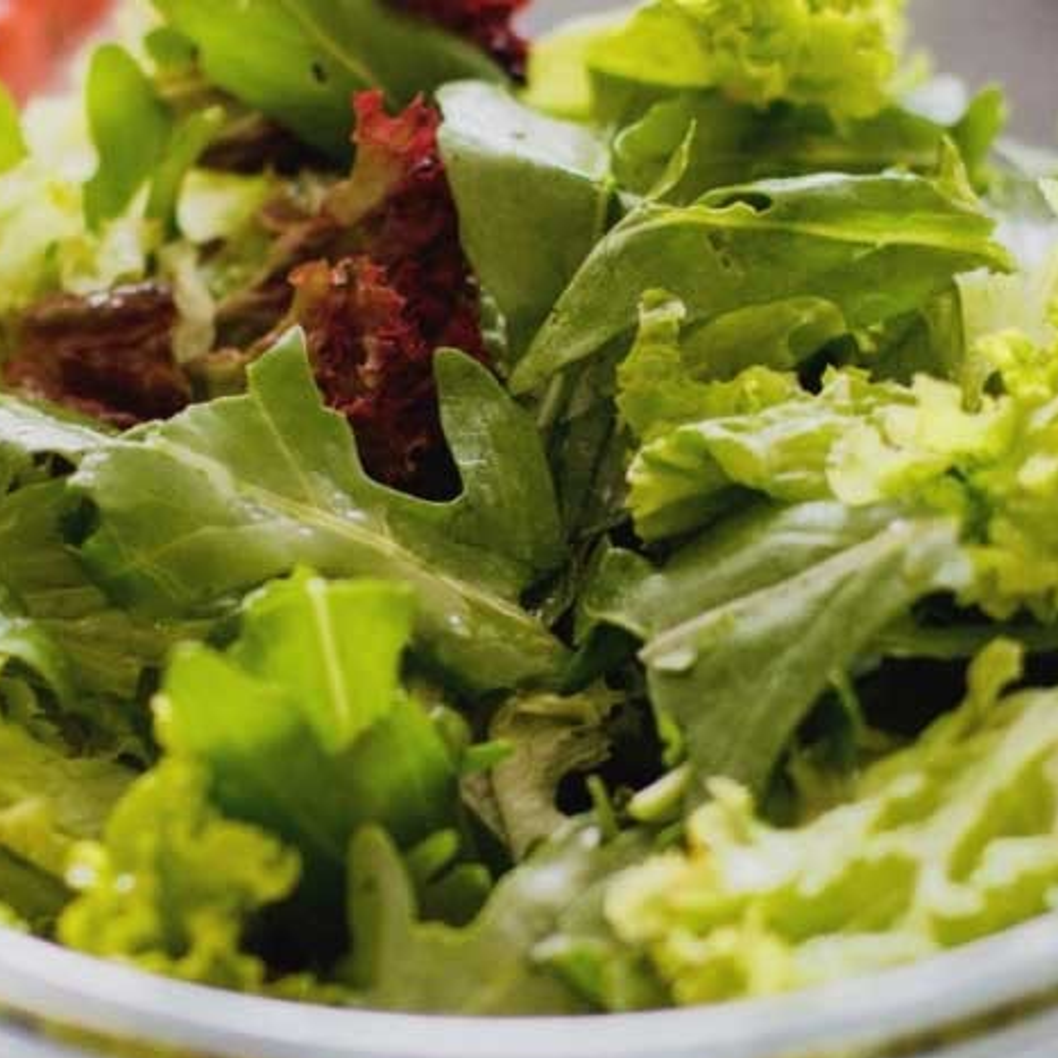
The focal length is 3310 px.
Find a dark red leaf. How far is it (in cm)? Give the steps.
Position in the image: (103, 354)
Edges: (14, 345), (180, 365)
Apparent size = sqrt((180 - 14)^2 + (365 - 345)^2) = 167 px
Real size: about 2.5 cm
Distance from the camera = focal length * real size / apparent size = 3310 * 2.5 / 167 = 49.6 cm
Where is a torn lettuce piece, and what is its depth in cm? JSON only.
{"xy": [939, 830], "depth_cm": 39.1}
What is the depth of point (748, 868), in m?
0.382
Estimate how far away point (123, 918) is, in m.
0.387
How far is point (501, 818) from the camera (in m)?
0.428
